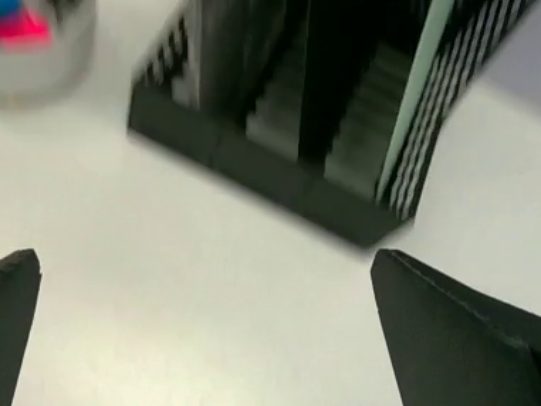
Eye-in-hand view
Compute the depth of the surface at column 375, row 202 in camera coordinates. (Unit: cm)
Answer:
Depth: 45.7 centimetres.
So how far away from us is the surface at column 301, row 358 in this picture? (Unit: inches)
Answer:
I'd estimate 18.6 inches.
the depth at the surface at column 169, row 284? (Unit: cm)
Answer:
Its depth is about 46.2 centimetres.
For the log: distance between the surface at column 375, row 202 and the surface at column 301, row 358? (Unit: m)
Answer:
Straight line: 0.142 metres.
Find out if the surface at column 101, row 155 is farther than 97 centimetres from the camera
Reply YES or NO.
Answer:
NO
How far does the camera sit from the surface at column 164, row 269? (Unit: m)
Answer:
It's 0.466 metres away.
